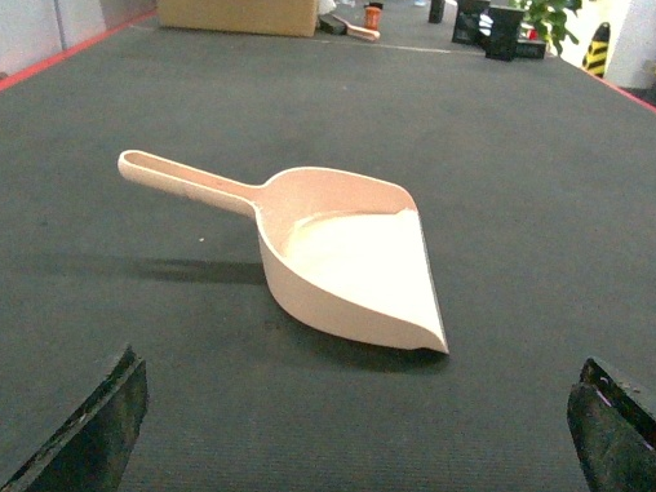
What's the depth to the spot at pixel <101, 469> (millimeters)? Approx. 84 millimeters.
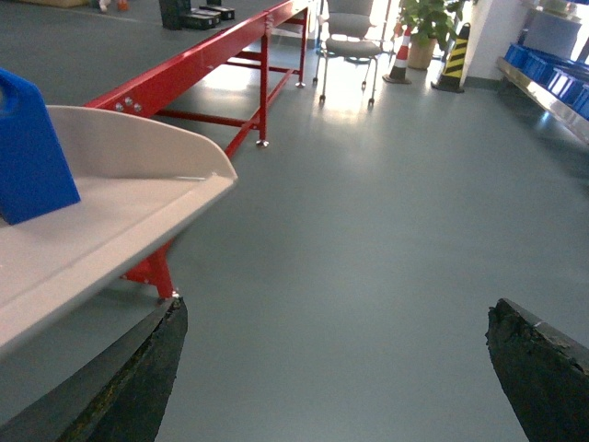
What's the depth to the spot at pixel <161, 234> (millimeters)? Approx. 228 millimeters.
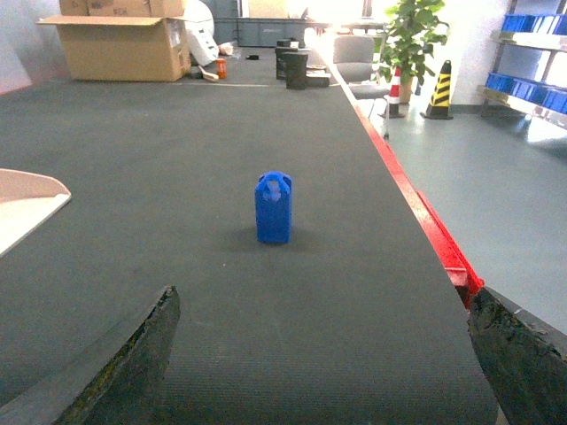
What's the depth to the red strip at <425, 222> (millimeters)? Approx. 561 millimeters.
